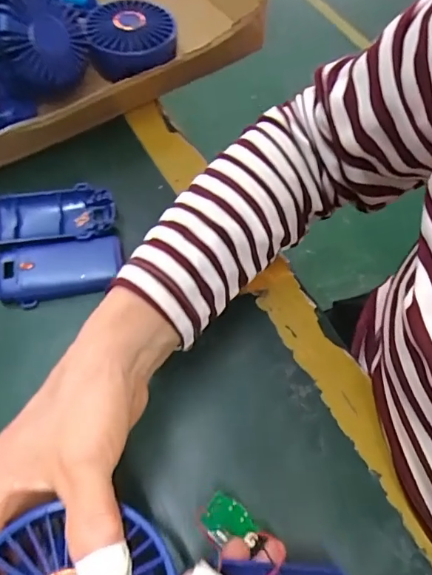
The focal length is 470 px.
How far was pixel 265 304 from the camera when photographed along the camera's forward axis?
1.166 ft

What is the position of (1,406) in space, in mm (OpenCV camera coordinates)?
(-146, 81, 323)

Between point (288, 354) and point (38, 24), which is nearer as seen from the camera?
point (288, 354)

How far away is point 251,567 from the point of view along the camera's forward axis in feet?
0.74

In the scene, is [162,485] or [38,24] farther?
[38,24]

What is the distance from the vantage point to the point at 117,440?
213 millimetres

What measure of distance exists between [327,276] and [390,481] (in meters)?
0.94

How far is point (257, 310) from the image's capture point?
1.160 feet

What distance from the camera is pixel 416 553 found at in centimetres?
27.8

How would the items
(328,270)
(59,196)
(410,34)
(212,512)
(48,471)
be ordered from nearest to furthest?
1. (48,471)
2. (410,34)
3. (212,512)
4. (59,196)
5. (328,270)

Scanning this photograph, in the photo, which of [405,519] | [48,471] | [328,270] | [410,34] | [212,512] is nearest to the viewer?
[48,471]

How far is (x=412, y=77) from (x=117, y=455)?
9.15 inches

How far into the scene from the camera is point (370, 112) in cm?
25.5

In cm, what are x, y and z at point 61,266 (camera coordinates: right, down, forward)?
(-11.6, -1.6, 35.5)

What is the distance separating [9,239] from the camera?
0.36 meters

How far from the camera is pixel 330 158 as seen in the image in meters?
0.29

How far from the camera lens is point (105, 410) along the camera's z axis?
215 mm

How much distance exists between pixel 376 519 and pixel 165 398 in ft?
0.51

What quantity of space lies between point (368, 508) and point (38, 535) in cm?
19.7

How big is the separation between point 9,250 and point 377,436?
0.29 meters

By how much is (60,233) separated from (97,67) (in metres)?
0.20

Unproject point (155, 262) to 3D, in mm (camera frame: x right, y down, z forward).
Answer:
(-34, -14, 261)

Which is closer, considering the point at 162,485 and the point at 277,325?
the point at 162,485
